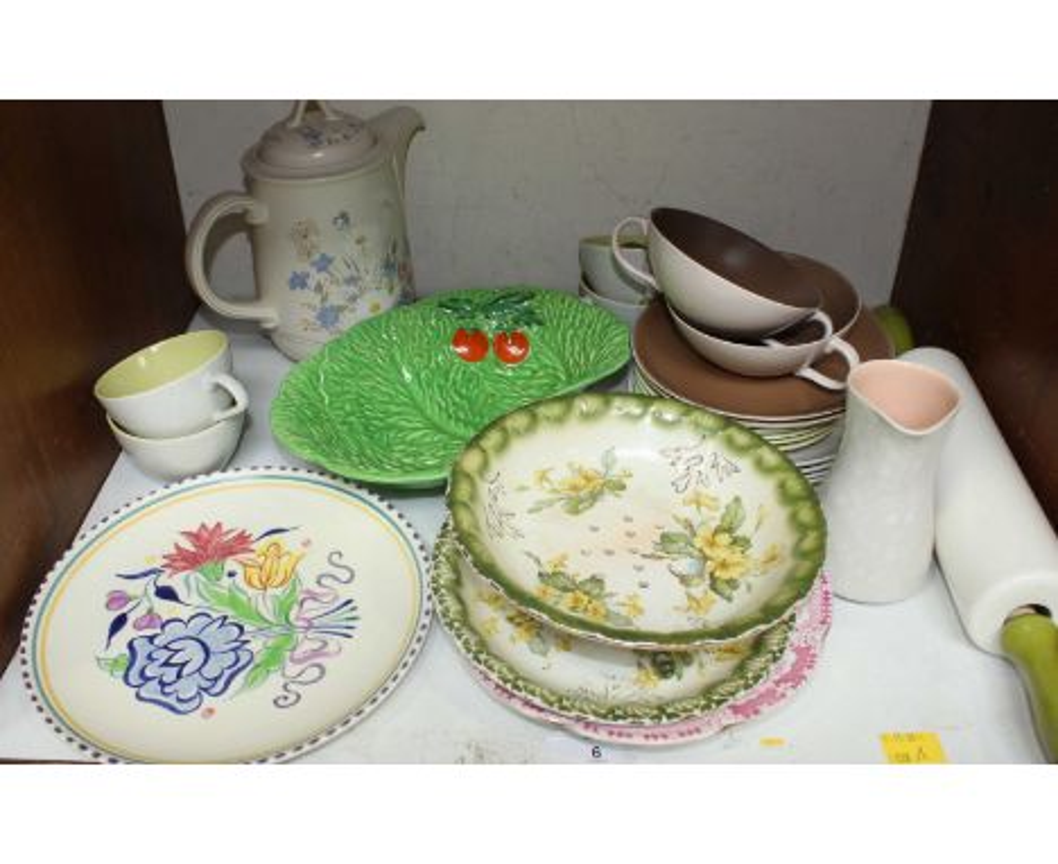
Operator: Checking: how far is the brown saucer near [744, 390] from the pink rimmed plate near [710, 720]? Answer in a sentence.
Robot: The vector from the brown saucer near [744, 390] to the pink rimmed plate near [710, 720] has a length of 0.264 meters.
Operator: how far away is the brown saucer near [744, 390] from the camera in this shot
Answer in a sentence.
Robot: The z-distance from the camera to the brown saucer near [744, 390] is 1.141 meters.
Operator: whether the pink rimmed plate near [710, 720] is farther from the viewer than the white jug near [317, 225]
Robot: no
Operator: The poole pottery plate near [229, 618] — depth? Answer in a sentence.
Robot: As far as I can tell, the poole pottery plate near [229, 618] is 1.085 meters from the camera.
